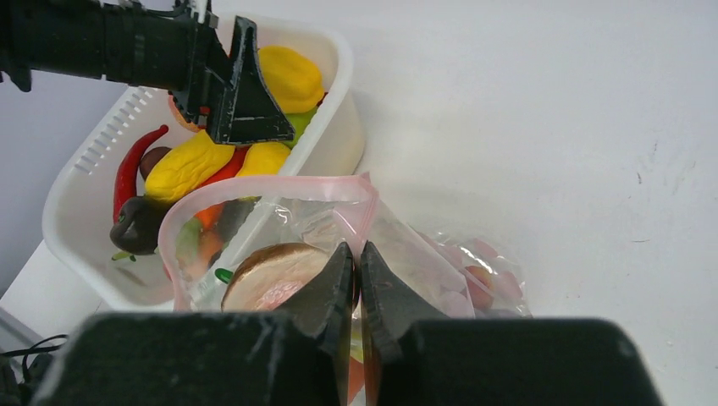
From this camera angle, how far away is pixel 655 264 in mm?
329

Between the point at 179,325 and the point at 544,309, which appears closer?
the point at 179,325

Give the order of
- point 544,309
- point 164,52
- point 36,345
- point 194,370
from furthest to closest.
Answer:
point 36,345, point 544,309, point 164,52, point 194,370

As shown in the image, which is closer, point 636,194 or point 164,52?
point 164,52

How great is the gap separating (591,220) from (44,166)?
77.6cm

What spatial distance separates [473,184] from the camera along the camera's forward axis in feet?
1.354

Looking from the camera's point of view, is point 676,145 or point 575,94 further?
point 575,94

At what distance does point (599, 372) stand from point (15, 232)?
807 millimetres

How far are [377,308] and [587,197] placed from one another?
369 millimetres

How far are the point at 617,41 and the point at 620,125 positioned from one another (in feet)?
0.408

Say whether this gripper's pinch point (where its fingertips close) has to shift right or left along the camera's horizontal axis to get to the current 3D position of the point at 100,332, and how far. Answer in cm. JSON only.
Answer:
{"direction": "left", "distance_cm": 2.2}

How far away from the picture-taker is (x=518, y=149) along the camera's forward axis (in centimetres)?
41.5

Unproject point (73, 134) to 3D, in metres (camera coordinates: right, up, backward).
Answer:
(-0.474, 0.118, -0.599)

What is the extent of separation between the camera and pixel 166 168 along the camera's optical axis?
413 millimetres

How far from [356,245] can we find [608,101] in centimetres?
41.3

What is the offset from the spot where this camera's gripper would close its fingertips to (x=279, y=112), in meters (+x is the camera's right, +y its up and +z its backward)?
(-0.072, 0.105, -0.188)

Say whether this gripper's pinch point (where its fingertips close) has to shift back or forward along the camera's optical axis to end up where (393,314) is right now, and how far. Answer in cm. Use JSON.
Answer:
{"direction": "back", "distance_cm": 7.1}

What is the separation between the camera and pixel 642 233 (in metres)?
0.343

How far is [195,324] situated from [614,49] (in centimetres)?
54.9

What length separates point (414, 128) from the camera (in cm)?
46.8

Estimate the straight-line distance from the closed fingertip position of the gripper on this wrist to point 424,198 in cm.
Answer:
28.6

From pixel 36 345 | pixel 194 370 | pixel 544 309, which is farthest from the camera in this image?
pixel 36 345

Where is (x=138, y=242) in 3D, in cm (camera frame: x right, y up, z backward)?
(-23.9, -3.9, -39.3)

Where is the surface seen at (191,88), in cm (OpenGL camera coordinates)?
(-13.7, 9.6, -29.7)

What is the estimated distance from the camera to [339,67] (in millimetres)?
348

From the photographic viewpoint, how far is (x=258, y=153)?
0.434 metres

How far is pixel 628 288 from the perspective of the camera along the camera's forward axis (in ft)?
1.075
